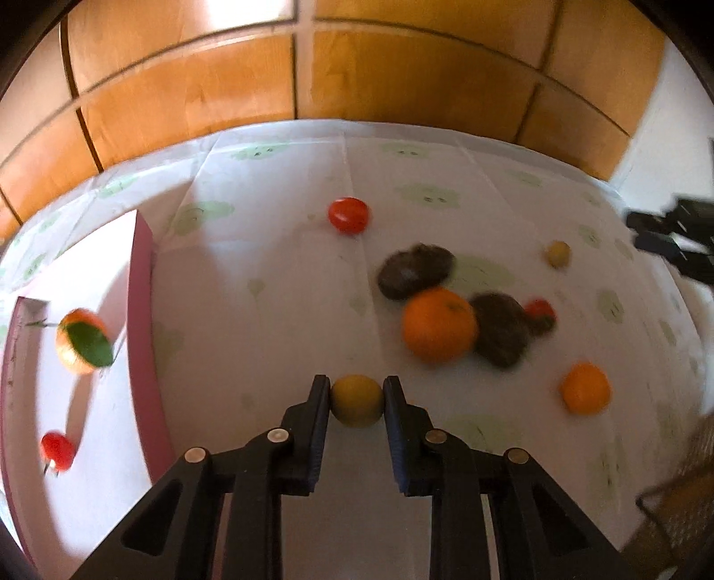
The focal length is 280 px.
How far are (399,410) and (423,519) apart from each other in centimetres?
6.9

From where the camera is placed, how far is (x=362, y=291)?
6.58 inches

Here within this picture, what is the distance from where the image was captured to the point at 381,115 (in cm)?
33.1

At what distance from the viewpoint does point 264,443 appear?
6.8 cm

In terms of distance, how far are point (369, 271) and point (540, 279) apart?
150 millimetres

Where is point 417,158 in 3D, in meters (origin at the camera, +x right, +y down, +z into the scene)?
(0.071, -0.174, 0.271)

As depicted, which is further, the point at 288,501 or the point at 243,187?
the point at 243,187

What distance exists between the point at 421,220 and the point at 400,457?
188 millimetres

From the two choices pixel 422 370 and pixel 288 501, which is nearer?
pixel 288 501

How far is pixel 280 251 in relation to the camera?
0.584 ft

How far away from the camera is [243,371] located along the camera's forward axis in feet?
0.435

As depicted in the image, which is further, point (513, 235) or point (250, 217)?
point (513, 235)

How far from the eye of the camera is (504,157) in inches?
12.58

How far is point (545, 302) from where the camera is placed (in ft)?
0.504

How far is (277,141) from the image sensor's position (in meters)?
0.270

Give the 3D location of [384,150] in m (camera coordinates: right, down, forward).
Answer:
(0.034, -0.184, 0.274)

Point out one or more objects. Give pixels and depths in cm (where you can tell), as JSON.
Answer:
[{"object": "pink tray", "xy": [141, 312], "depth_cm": 12.7}, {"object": "red tomato", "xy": [348, 215], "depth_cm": 17.9}, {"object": "small yellow fruit", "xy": [558, 254], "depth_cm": 19.6}, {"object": "small red fruit", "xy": [57, 449]}]

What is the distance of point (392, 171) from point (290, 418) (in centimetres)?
24.9
